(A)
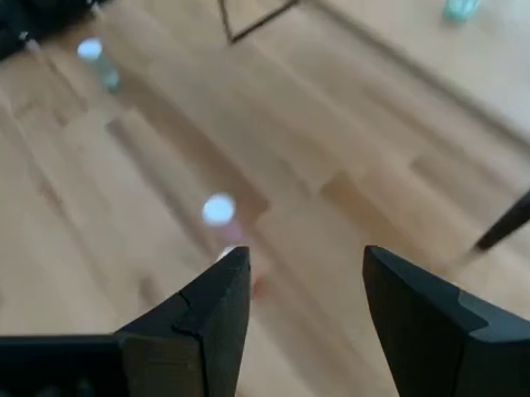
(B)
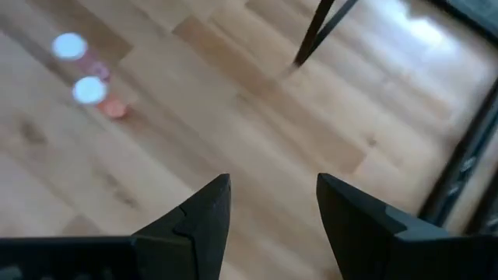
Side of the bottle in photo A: left.
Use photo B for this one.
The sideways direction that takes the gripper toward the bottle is left.
